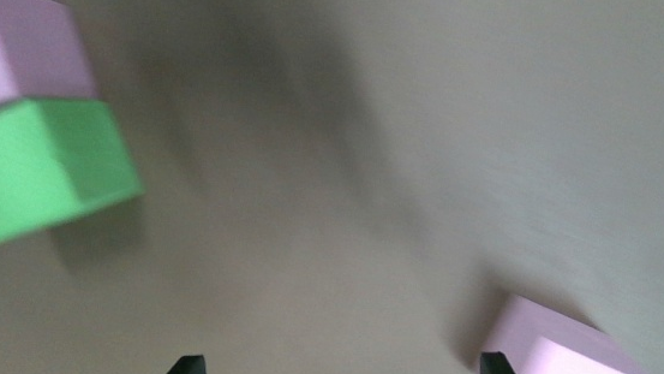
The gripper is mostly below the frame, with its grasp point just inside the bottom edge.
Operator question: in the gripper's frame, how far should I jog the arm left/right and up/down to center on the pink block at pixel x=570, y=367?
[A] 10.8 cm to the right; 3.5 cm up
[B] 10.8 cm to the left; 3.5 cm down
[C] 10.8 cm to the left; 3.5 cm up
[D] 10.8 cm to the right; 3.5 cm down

D

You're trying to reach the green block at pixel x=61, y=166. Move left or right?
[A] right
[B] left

B

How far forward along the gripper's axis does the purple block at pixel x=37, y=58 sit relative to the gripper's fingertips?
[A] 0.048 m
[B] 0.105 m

B

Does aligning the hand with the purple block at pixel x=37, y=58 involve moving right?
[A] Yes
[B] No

B

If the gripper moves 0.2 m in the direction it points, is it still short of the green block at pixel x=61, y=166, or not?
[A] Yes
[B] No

B

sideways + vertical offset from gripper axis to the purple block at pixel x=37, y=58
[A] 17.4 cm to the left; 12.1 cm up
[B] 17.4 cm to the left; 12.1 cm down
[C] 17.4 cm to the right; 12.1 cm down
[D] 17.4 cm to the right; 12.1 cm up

A

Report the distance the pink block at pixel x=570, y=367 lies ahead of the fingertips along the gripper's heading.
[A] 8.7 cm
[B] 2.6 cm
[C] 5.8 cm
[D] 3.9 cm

C

